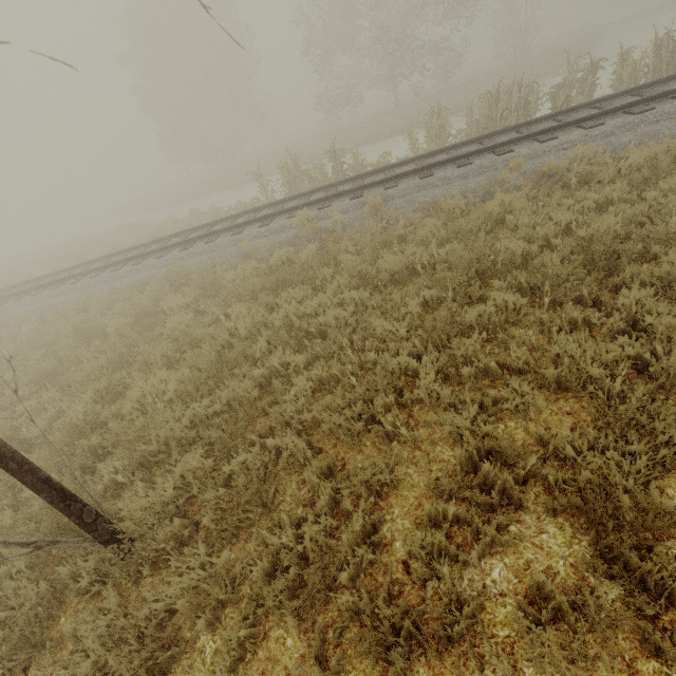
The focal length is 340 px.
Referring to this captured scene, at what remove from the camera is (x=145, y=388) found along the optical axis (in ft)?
17.5

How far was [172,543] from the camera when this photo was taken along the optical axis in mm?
3373

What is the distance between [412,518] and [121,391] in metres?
5.79

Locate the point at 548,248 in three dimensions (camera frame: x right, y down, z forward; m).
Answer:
(3.60, -1.52, 5.77)

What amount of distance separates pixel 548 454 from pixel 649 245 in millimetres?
3839

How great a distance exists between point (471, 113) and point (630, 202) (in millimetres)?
9861

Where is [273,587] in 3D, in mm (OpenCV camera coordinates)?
(-500, 1923, 2602)

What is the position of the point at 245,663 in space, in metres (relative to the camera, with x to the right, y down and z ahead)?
(-0.72, 2.55, 2.64)

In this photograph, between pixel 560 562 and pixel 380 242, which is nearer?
pixel 560 562

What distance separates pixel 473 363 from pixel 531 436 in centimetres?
97

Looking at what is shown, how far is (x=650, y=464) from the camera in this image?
2646 mm

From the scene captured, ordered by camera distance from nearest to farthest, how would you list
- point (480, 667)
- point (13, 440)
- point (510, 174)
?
point (480, 667), point (13, 440), point (510, 174)

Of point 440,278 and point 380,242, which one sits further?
point 380,242

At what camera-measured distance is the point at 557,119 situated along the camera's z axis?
31.2 ft

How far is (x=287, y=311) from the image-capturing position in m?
5.82

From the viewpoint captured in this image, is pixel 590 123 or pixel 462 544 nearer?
pixel 462 544

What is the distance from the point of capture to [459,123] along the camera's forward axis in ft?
61.1

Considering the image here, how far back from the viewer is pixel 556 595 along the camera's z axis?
218 cm

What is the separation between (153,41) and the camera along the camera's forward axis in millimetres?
26344

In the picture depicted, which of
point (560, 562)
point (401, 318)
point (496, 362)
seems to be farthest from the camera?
point (401, 318)

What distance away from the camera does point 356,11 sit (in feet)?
74.9
